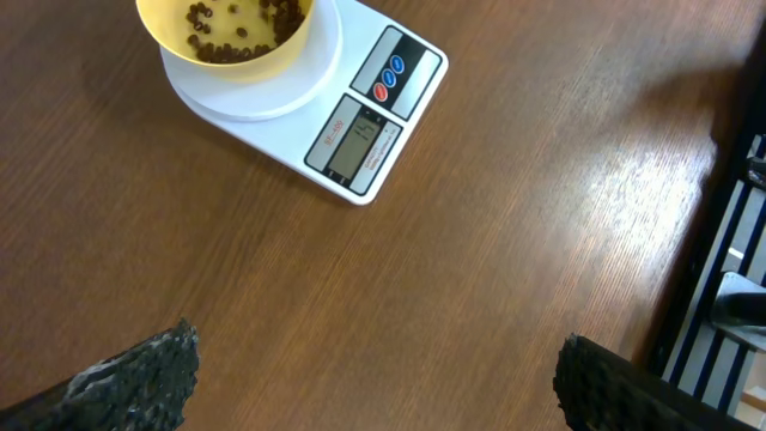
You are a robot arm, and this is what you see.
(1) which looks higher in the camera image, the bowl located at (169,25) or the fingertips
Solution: The bowl located at (169,25).
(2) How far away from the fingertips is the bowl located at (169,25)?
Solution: 28.6 cm.
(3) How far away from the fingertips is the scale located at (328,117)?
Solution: 24.7 cm.
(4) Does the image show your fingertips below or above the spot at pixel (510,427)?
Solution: Above.
